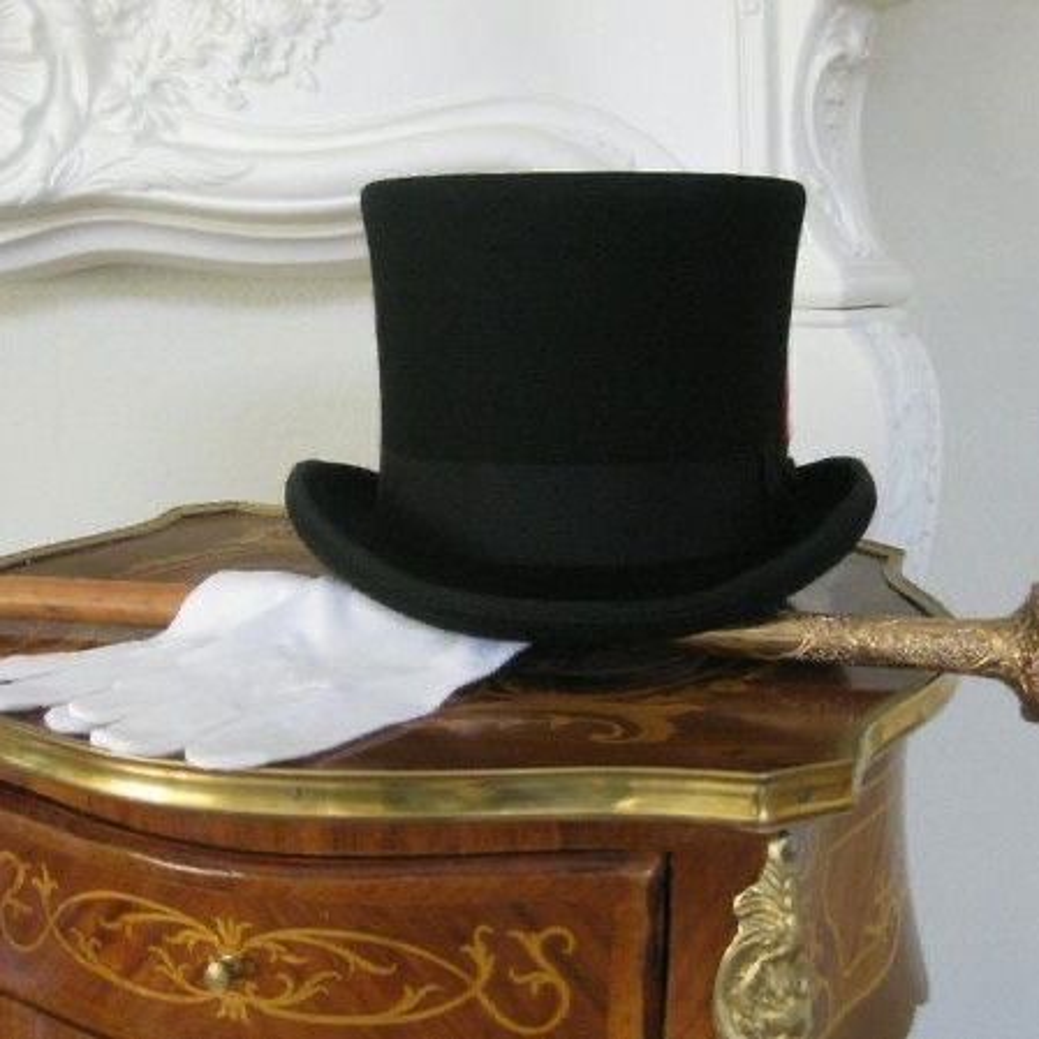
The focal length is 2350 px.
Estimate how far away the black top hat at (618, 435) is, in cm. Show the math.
Endpoints: (286, 479), (874, 479)
Real span: about 24.1 cm
Span in the image = 874 - 286 = 588 px
Depth = focal length * real span / span in the image = 2350 * 24.1 / 588 = 96.3 cm
